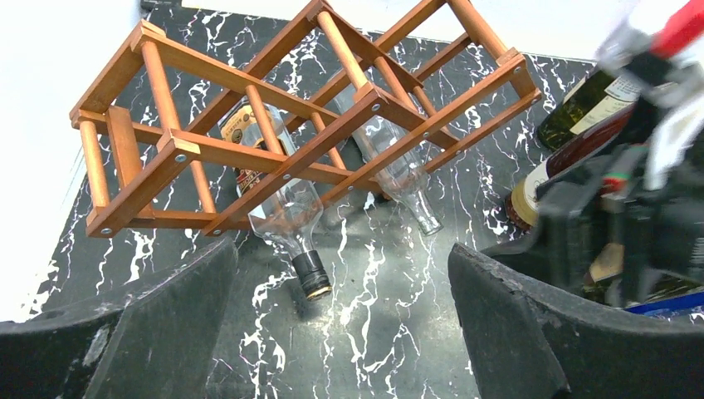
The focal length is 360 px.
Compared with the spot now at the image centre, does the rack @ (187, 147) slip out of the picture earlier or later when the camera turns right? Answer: earlier
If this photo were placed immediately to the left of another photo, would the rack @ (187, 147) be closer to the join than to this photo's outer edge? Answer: no
